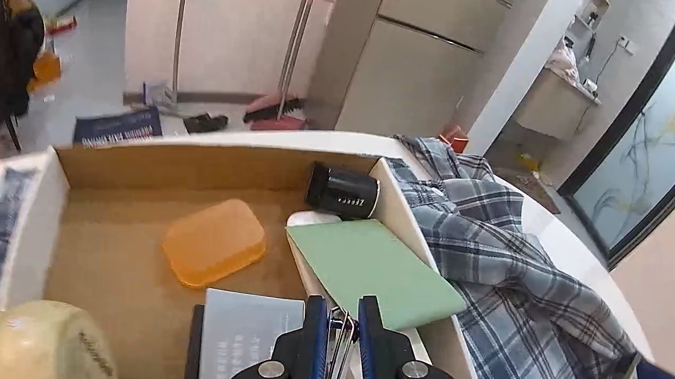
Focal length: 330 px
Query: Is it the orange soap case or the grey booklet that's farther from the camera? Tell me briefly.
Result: The orange soap case, by depth.
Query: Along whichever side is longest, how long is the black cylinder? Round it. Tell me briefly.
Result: close to 5 cm
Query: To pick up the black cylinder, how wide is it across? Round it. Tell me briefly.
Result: About 3 cm.
